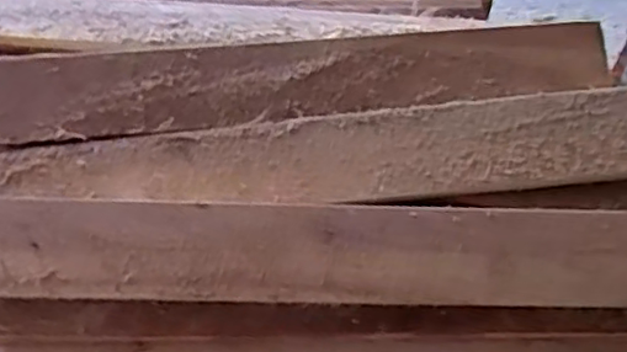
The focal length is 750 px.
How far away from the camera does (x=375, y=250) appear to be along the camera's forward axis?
48.1cm

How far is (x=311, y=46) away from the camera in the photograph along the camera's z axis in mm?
543

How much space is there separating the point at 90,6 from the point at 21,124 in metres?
0.121

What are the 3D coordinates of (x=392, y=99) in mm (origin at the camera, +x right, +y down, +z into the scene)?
(56, -55, 533)

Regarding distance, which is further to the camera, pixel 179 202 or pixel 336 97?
pixel 336 97

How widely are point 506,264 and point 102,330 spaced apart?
0.265 m

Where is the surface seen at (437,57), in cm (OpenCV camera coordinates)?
(9.0, -8.6, 54.4)

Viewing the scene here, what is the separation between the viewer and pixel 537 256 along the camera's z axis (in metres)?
0.489

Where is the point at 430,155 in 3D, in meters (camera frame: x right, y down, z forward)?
(0.080, -0.014, 0.513)

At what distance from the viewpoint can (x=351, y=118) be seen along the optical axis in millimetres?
523

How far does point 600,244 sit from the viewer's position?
1.612 ft

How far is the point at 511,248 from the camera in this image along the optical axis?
488mm

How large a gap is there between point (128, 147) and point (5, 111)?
0.090 m

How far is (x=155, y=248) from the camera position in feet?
1.574

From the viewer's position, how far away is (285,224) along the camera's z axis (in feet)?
1.599

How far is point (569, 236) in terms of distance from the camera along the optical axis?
49.3 cm

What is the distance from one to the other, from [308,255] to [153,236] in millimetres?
100

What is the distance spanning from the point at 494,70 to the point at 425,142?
3.21 inches

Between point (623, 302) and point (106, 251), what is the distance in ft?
1.113

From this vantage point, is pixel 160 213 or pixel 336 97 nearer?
pixel 160 213

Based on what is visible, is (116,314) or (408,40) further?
(408,40)
